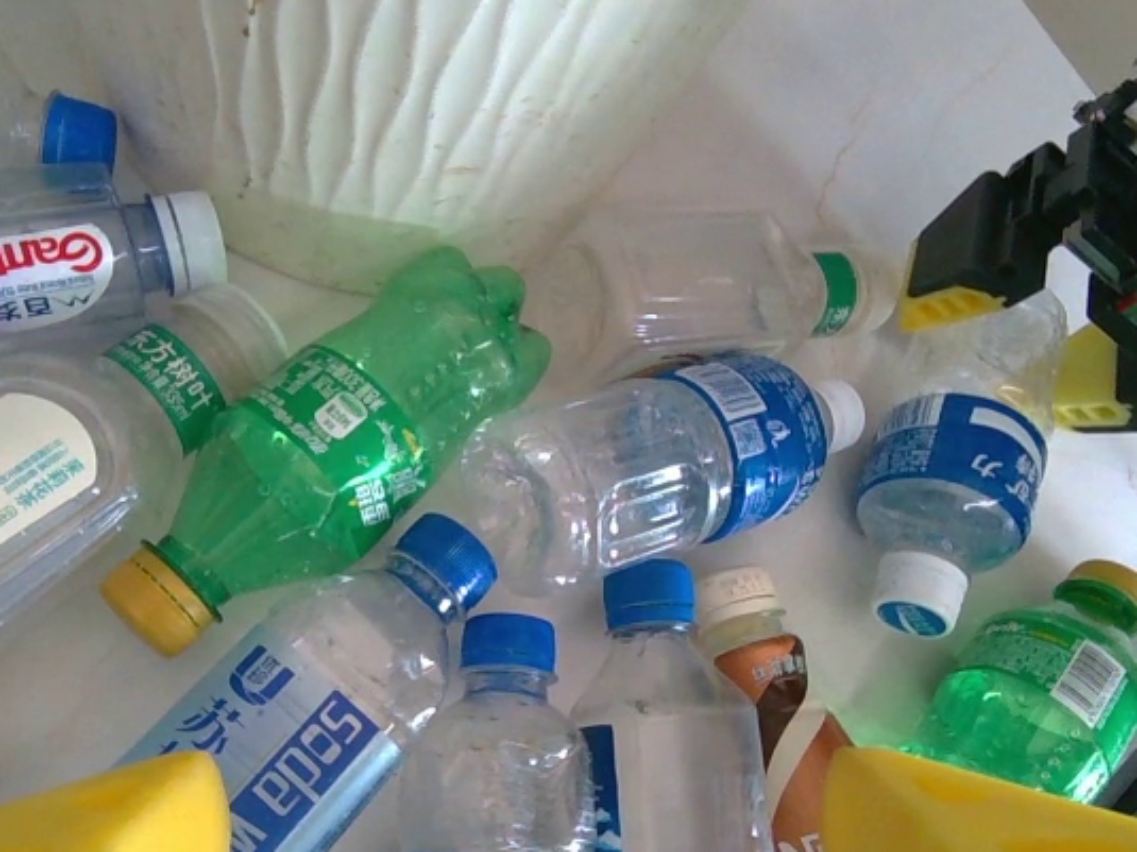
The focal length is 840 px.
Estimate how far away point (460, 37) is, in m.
0.197
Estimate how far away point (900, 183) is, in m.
0.439
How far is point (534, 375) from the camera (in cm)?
28.4
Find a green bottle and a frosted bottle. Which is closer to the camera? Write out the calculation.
Green bottle: at (311, 464), depth ≈ 23.0 cm
Frosted bottle: at (955, 468), depth ≈ 30.9 cm
Compare the depths: 23.0 < 30.9
Closer to the camera: green bottle
